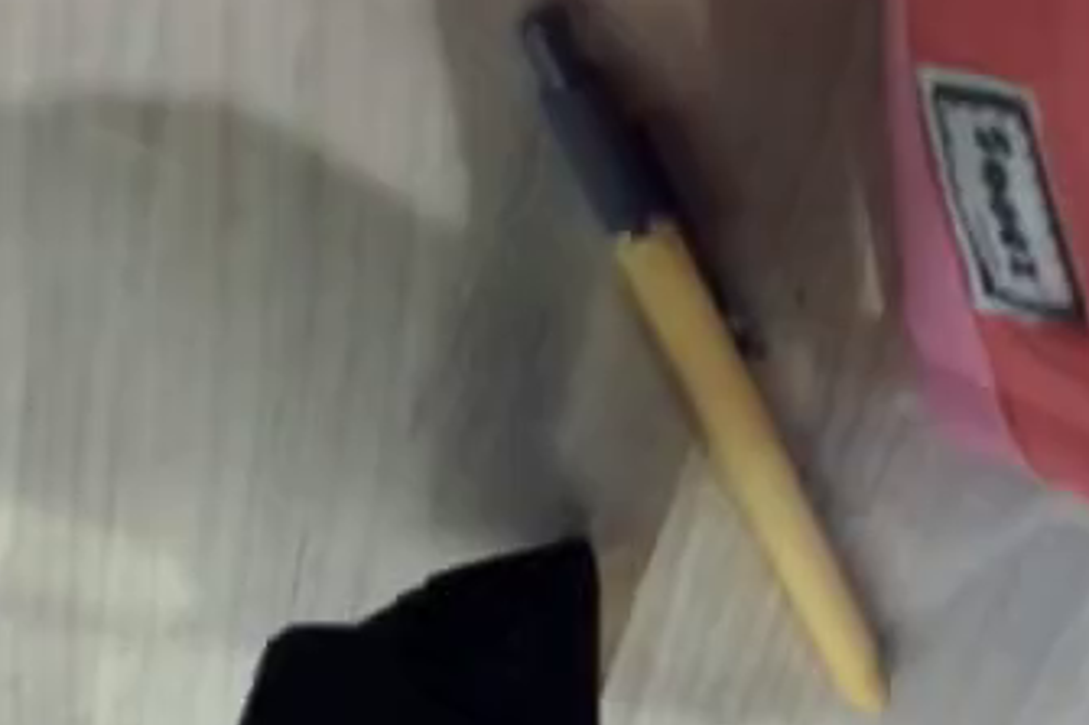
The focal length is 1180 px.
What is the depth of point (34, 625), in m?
0.20
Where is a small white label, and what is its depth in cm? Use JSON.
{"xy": [983, 108], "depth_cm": 14.2}
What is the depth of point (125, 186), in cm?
16.7
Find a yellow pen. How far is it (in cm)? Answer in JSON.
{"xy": [609, 151], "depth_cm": 16.8}
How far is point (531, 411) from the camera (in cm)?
19.5
